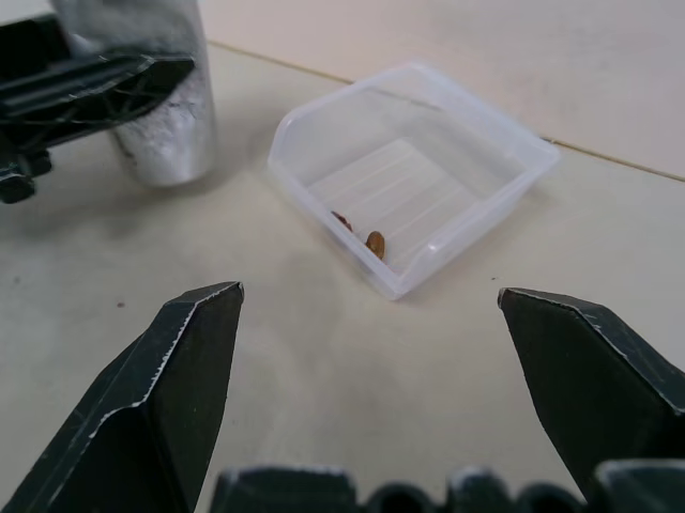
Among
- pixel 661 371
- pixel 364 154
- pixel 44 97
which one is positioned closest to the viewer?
pixel 661 371

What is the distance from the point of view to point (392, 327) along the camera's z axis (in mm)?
189

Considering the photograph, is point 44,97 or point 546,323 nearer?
point 546,323

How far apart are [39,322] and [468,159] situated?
0.791 ft

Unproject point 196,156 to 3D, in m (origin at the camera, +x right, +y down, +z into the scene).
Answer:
(-0.074, -0.052, 0.222)

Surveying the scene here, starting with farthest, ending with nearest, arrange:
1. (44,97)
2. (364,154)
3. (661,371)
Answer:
(364,154), (44,97), (661,371)

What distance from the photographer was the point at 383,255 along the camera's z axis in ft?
0.69

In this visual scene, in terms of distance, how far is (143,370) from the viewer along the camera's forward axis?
0.06 m

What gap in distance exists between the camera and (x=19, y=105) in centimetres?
14.8

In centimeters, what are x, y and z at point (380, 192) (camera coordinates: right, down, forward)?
(2.5, -3.5, 23.8)

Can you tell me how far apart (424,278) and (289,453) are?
0.326 feet

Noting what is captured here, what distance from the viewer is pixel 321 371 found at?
0.18 m

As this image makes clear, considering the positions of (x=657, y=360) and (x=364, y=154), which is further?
(x=364, y=154)

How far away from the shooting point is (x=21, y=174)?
164 millimetres

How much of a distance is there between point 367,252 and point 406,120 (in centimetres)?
12.2

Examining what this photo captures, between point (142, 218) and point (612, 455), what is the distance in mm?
218

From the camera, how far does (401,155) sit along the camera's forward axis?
26.0 centimetres

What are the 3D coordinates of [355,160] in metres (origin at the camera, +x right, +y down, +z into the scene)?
(0.011, -0.057, 0.255)

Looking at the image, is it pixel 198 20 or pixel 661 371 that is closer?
pixel 661 371

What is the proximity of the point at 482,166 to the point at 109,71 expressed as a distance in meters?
0.20

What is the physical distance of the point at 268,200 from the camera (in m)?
0.23

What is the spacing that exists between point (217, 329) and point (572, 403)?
6.8 centimetres

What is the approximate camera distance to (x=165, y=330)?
6.9cm
